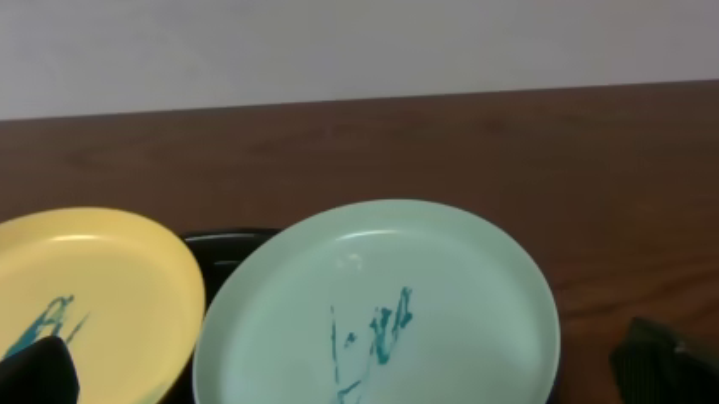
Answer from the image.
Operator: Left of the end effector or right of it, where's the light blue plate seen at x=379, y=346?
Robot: The light blue plate seen at x=379, y=346? right.
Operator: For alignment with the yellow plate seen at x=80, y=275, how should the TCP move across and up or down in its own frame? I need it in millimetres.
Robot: To line the gripper up with the yellow plate seen at x=80, y=275 in its own frame, it should move 158 mm left and 131 mm down.
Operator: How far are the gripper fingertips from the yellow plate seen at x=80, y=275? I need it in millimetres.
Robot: Close to 296 mm.
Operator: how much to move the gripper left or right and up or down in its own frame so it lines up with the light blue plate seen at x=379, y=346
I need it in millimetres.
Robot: The gripper should go 24 mm right and 127 mm down.
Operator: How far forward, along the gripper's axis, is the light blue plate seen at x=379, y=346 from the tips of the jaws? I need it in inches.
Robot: Roughly 5.8 in.
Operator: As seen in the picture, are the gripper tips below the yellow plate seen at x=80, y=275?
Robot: Yes.
